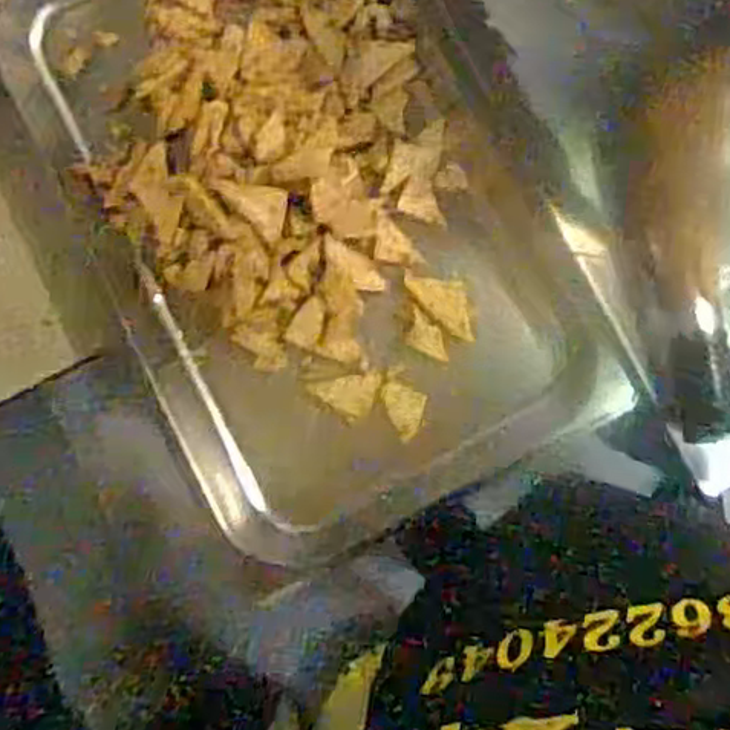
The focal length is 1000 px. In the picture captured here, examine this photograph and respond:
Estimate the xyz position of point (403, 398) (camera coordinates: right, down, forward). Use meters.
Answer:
(0.031, 0.024, 0.793)

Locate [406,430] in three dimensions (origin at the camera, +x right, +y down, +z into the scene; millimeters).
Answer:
(34, 49, 794)

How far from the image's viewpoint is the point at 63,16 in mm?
803

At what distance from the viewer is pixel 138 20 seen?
0.814 metres

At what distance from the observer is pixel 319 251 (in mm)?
777

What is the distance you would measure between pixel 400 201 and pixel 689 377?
257 mm

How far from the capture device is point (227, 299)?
78.0 cm

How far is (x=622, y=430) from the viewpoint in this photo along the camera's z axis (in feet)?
2.388

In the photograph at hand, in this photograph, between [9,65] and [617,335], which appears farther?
[9,65]

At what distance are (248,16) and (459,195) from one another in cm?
22.3

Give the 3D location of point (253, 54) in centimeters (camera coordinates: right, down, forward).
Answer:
(-8.8, -24.5, 77.6)

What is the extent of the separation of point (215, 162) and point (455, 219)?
0.628 feet

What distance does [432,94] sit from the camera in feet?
2.572

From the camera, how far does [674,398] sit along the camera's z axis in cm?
70.5

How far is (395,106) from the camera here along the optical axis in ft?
2.564

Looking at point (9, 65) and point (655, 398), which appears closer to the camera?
point (655, 398)

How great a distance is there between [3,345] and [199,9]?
1.046ft

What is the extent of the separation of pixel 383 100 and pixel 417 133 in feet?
0.125

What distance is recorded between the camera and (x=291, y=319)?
0.781 m

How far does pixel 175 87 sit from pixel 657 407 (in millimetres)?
434
